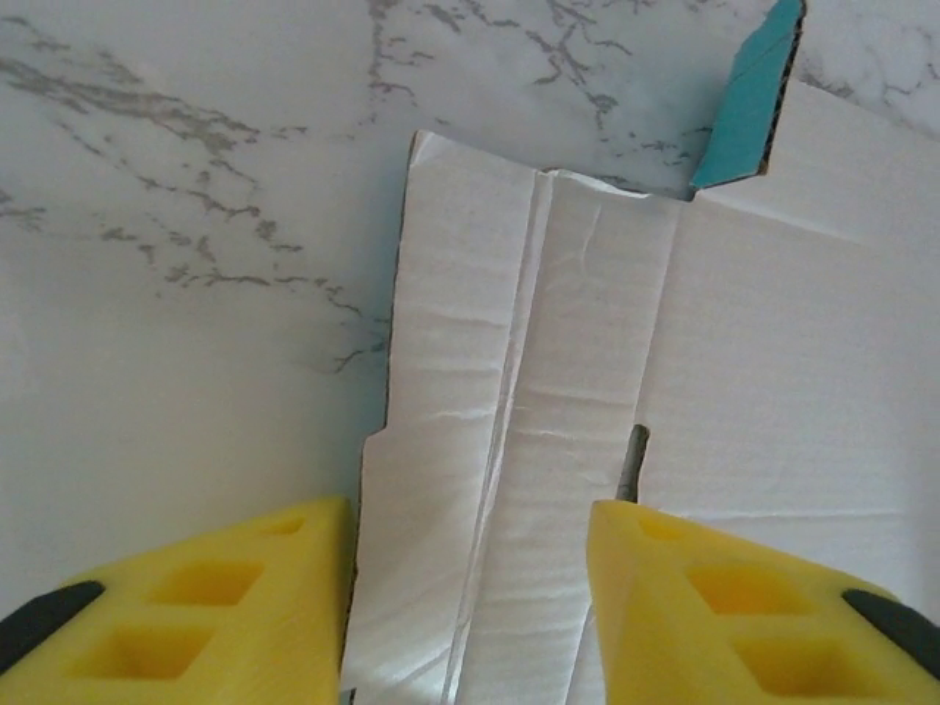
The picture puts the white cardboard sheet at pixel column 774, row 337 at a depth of 130 millimeters.
